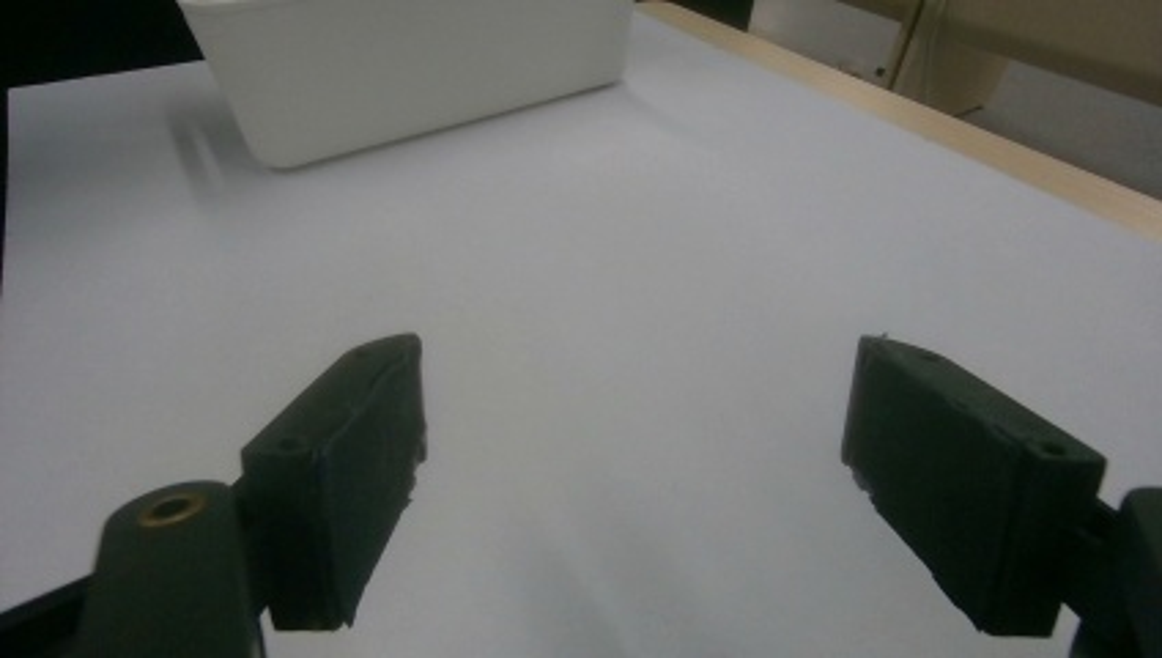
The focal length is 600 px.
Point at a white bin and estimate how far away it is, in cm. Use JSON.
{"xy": [349, 75], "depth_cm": 32.8}
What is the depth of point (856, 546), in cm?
18.9
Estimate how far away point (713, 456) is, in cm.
21.3
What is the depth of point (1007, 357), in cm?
24.7
